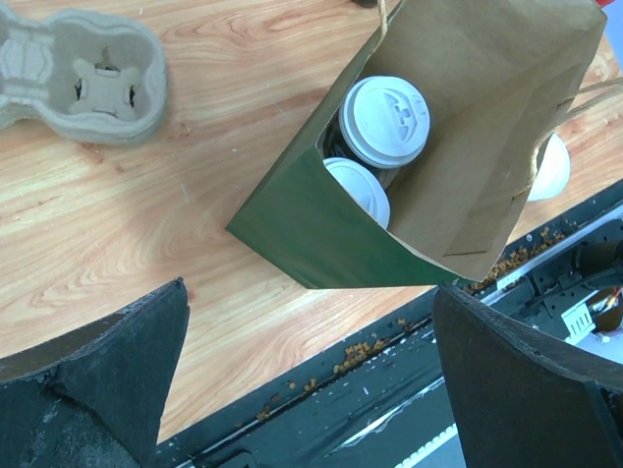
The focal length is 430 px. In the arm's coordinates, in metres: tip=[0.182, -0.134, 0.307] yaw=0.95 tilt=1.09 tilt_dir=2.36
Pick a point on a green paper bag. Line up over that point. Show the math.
Green paper bag: at (492, 56)
Spot straight below the gripper: (221, 304)
Gap right in the picture ≈ 0.186 m
Gap up in the picture ≈ 0.198 m
Picture right, in the arm's axes = (cos(yaw), sin(yaw)) = (cos(0.95), sin(0.95)) = (0.582, 0.813)
Picture up, in the arm's axes = (-sin(yaw), cos(yaw)) = (-0.813, 0.582)
Move = gap right × picture right + gap up × picture up = 0.186 × (0.582, 0.813) + 0.198 × (-0.813, 0.582) = (-0.053, 0.266) m
New position = tip + move = (0.182, -0.134) + (-0.053, 0.266) = (0.129, 0.132) m
Length of the move = √((-0.053)² + 0.266²) = 0.271 m
Lined up already (within 0.02 m)? 0.271 ≥ 0.02, so no
